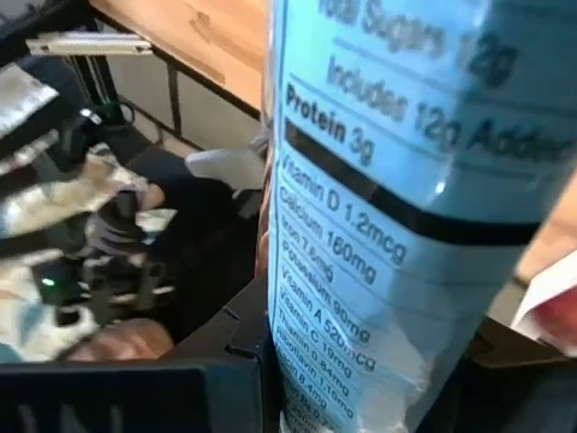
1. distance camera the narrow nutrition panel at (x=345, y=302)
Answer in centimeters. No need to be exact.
6 centimeters
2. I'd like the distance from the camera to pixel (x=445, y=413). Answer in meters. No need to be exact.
0.07 meters
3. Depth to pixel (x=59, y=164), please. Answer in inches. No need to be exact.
29 inches
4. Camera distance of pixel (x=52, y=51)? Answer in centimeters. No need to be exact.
53 centimeters
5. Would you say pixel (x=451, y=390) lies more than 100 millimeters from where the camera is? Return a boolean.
False
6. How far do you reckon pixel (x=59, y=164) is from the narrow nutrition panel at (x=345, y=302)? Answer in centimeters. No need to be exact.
80 centimeters
